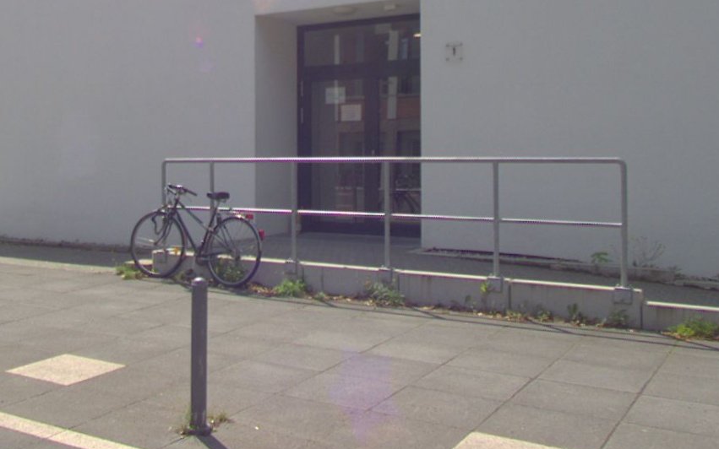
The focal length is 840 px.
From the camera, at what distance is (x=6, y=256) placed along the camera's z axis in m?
11.1

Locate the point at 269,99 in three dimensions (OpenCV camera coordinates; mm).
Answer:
(-1190, -1603, 10982)

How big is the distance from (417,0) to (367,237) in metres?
3.17

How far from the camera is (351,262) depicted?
29.1 feet

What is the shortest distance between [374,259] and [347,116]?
4464 millimetres

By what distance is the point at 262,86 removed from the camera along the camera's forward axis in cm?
1085

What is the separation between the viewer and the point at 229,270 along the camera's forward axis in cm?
859

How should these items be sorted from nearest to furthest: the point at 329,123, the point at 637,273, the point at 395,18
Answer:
the point at 637,273, the point at 395,18, the point at 329,123

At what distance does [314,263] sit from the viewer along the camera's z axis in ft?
28.7

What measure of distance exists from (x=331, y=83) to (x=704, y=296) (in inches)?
207

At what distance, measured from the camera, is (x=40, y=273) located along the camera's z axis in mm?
9707

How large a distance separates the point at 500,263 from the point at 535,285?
87 cm

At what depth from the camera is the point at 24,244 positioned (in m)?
12.5

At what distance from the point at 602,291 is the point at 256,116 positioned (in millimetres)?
4770

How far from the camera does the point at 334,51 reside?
12.5 m

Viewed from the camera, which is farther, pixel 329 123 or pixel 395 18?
pixel 329 123

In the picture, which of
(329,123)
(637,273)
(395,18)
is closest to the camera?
(637,273)

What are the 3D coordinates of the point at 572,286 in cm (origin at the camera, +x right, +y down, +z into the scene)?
(188, 52, 814)

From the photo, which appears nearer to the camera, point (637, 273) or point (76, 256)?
point (637, 273)

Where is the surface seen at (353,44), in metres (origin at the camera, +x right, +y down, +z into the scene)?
(-0.10, -2.73, 13.10)

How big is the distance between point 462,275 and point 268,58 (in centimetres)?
421

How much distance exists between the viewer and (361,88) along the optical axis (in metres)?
13.4
